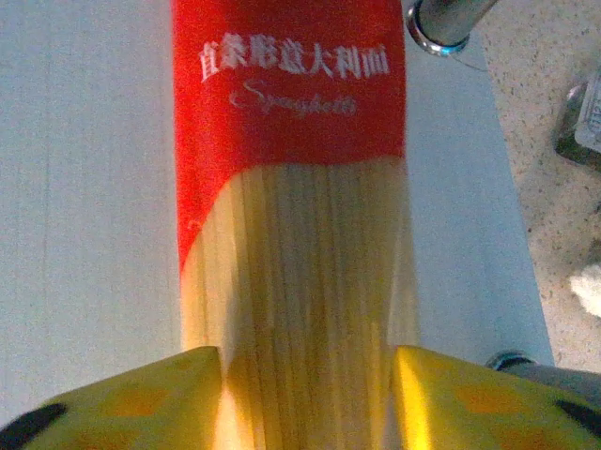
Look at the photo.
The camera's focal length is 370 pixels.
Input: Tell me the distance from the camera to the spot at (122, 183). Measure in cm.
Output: 12.4
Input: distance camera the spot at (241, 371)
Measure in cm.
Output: 9.0
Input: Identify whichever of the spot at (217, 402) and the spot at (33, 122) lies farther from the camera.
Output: spot at (33, 122)
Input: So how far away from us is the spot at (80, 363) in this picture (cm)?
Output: 11.2
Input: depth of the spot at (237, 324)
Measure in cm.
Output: 8.8
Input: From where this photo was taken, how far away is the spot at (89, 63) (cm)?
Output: 13.0
